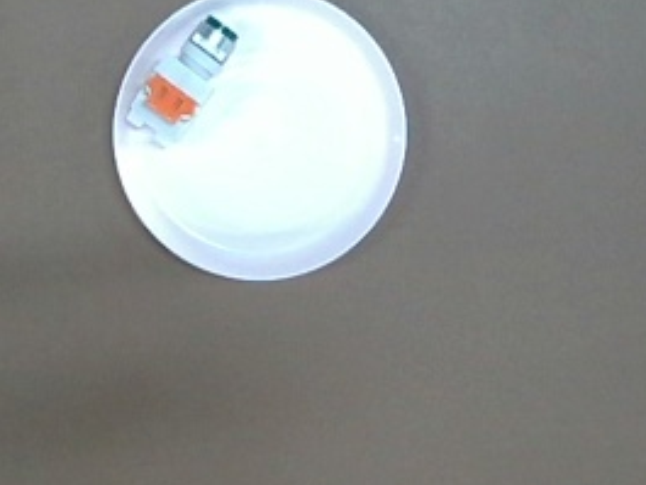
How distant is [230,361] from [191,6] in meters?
0.232

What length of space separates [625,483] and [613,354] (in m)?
0.091

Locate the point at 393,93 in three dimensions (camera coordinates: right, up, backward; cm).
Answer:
(4.3, 9.3, -60.1)

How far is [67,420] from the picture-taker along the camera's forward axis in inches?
24.53

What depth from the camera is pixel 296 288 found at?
0.623m

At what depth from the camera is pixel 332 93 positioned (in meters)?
0.605

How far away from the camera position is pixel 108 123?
601 millimetres

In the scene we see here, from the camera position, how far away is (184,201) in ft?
1.990

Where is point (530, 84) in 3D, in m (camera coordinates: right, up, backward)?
(0.131, 0.101, -0.618)

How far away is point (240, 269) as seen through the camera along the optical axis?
0.609 meters

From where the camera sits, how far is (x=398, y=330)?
0.632m

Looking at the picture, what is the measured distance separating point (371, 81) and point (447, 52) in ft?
0.173

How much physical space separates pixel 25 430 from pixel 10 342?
6.1 centimetres

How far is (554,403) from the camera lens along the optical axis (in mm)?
646

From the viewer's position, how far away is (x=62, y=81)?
595mm

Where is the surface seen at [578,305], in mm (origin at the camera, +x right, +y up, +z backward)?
(167, -42, -639)

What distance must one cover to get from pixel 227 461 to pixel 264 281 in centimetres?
12.8

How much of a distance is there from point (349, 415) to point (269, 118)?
0.205m

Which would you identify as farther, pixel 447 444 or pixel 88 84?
pixel 447 444
